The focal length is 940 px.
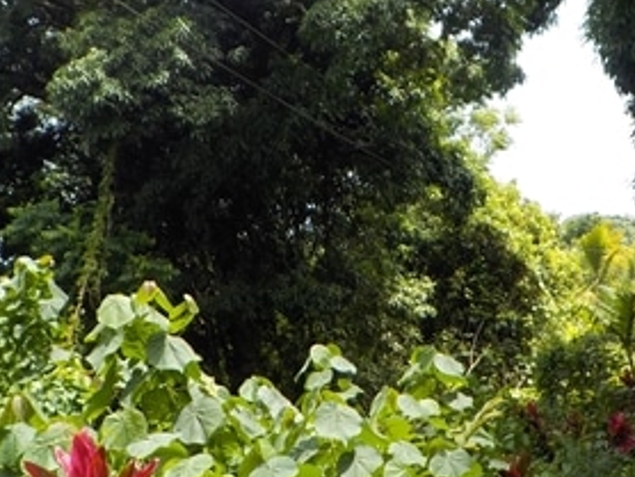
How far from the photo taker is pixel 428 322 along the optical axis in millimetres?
15933

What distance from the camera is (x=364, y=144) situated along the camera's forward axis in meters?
12.9

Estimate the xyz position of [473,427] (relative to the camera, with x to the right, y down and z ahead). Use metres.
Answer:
(0.68, 0.82, 4.12)

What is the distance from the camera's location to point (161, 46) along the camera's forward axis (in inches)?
418

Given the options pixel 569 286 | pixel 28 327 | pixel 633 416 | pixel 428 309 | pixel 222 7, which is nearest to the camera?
pixel 28 327

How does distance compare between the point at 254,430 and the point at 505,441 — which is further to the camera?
the point at 505,441

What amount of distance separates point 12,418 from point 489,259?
567 inches

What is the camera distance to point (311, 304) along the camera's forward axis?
12.9m

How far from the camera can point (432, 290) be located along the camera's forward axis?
52.1ft

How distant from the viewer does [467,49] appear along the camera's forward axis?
12919mm

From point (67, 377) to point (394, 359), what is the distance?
1033cm

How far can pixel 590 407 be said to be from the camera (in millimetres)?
11164

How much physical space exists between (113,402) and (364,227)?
1110cm

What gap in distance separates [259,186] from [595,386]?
504 cm

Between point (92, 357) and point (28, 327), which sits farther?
point (28, 327)

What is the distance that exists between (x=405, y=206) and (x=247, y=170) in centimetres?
312

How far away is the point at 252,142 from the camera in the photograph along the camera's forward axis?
11.9 metres

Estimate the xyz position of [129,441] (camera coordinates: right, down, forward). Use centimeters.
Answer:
(-53, 57, 271)

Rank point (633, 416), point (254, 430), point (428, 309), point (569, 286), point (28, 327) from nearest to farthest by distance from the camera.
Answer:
point (254, 430) → point (28, 327) → point (633, 416) → point (428, 309) → point (569, 286)

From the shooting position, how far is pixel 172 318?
10.5ft

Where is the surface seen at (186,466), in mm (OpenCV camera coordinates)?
(-331, 575, 2426)

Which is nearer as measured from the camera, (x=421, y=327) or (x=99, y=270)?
(x=99, y=270)

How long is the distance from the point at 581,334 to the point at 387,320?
3.27 m
